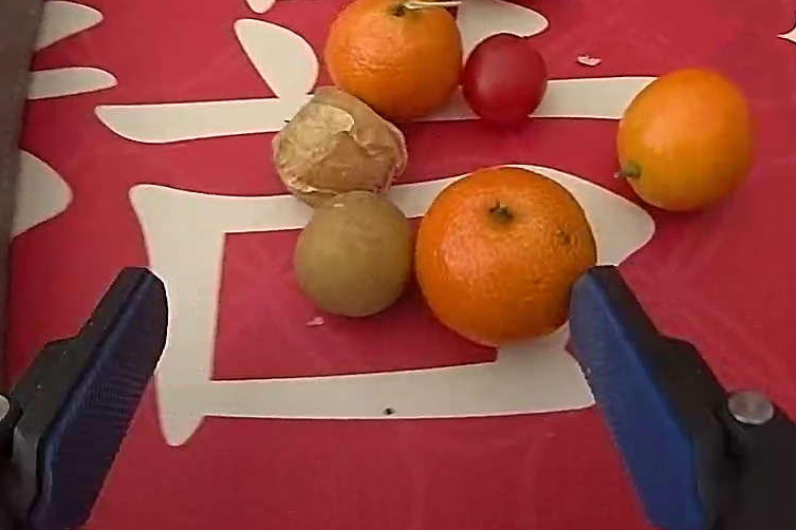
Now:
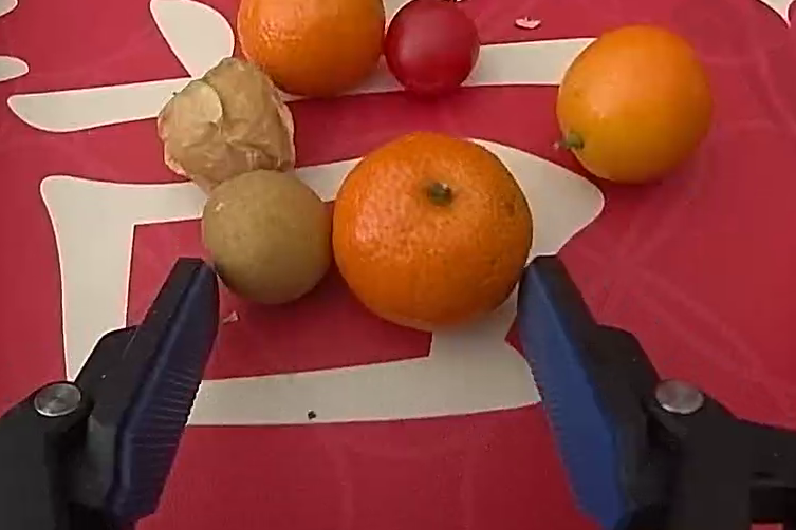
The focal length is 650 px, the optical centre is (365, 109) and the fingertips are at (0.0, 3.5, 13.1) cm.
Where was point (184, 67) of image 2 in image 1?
[270, 88]
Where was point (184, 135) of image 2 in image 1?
[309, 153]
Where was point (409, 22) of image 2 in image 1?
[486, 58]
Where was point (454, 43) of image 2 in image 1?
[526, 79]
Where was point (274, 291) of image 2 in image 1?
[355, 300]
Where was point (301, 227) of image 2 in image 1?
[387, 242]
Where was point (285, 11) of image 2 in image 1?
[376, 42]
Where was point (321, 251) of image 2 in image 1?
[404, 265]
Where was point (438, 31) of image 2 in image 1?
[512, 67]
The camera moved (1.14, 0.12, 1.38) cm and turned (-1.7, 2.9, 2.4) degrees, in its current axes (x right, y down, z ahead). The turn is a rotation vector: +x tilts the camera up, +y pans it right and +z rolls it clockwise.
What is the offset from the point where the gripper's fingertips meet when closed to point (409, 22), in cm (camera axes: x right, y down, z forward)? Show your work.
Match in image 1: (486, 58)
Lens distortion: small
Corrected for the turn = (486, 58) rotated by (1.7, -2.9, -2.4) degrees = (450, 35)
Parallax in x = 450 − 409 = 41 px
Pixels from centre = 450 − 365 = 85 px
Depth = (focal length × move right − pixels from centre × move ahead) / parallax = (650 × 1.14 − 85 × 1.38) / 41 = (741 − 117.3) / 41 = 623.7 / 41 = 15.2 cm
Right of the camera = (x − centre x) × depth / focal length = (409 − 365) × 15.2 / 650 = 1.0 cm
Down from the camera = (y − centre y) × depth / focal length = (22 − 109) × 15.2 / 650 = -2.0 cm
Offset = (right, down, depth) − fingertips = (1.0, -2.0, 15.2) − (0.0, 3.5, 13.1) = (1.0, -5.5, 2.1) cm
Between the fingers? no
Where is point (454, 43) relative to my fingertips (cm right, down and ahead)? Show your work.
Match in image 1: (526, 79)
Lens distortion: small
Corrected for the turn = (526, 79) rotated by (1.7, -2.9, -2.4) degrees = (490, 54)
Parallax in x = 490 − 454 = 36 px
Pixels from centre = 490 − 365 = 125 px
Depth = (focal length × move right − pixels from centre × move ahead) / parallax = (650 × 1.14 − 125 × 1.38) / 36 = (741 − 172.5) / 36 = 568.5 / 36 = 15.8 cm
Right of the camera = (x − centre x) × depth / focal length = (454 − 365) × 15.8 / 650 = 2.2 cm
Down from the camera = (y − centre y) × depth / focal length = (43 − 109) × 15.8 / 650 = -1.6 cm
Offset = (right, down, depth) − fingertips = (2.2, -1.6, 15.8) − (0.0, 3.5, 13.1) = (2.2, -5.1, 2.7) cm
Between the fingers? no
